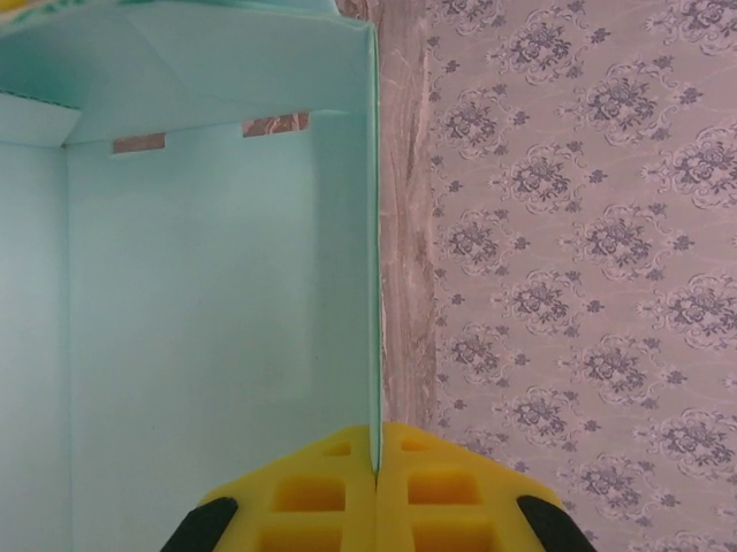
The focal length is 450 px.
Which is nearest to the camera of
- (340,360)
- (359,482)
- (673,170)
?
(359,482)

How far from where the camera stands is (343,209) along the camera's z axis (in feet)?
0.469

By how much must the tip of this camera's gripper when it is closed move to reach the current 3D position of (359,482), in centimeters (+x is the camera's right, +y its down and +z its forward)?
(-0.3, -0.4, -2.5)

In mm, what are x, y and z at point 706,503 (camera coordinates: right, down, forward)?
(295, 199, 390)

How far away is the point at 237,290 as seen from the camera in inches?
5.81

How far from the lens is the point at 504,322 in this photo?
44.9 centimetres

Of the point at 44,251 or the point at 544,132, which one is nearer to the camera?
the point at 44,251

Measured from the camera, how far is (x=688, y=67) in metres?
0.351

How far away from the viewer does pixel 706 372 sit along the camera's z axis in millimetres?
376

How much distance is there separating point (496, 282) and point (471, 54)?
220 millimetres

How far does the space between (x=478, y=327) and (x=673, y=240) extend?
7.37 inches

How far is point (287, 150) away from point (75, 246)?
0.079m

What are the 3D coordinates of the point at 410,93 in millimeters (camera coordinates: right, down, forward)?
(35, -160, 391)

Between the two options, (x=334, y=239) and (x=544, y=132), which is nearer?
(x=334, y=239)

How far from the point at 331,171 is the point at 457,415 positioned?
1.332 ft

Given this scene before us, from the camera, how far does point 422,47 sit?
0.410m

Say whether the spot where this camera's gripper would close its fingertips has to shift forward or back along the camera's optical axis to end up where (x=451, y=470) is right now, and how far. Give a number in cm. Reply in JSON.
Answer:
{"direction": "back", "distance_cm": 2.2}

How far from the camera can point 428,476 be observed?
0.072 metres

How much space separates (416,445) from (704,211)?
0.391m

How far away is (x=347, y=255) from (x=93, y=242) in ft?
0.285

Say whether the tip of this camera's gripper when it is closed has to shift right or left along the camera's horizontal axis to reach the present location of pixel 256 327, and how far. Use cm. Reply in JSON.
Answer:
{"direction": "left", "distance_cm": 3.8}

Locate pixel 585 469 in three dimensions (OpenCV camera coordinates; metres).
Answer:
(0.210, 0.189, 0.434)

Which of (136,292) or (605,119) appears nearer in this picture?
(136,292)

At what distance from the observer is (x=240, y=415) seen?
145mm

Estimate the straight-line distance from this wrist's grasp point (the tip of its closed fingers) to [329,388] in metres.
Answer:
0.050

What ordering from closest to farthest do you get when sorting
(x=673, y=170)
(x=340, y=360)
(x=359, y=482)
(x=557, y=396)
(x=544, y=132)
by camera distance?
(x=359, y=482), (x=340, y=360), (x=673, y=170), (x=544, y=132), (x=557, y=396)

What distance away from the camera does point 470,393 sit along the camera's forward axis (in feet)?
1.568
